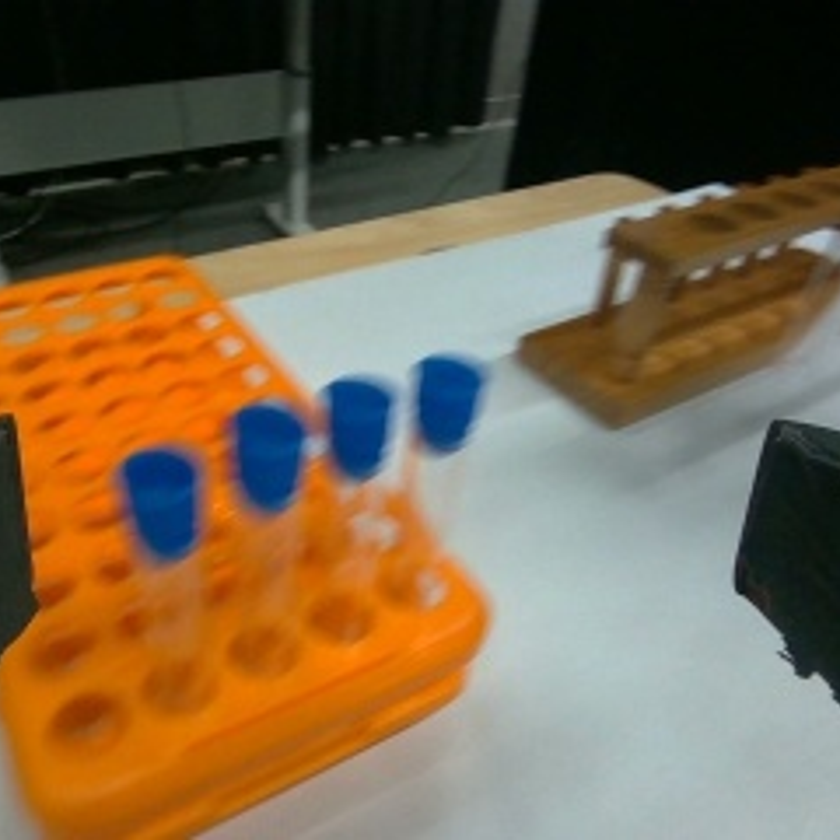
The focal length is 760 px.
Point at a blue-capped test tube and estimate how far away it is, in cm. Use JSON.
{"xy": [449, 376], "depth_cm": 17.1}
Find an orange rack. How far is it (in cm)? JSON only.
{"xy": [106, 351], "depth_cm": 30.6}
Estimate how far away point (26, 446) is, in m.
0.252
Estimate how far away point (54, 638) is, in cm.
19.3
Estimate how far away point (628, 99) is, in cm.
130.5
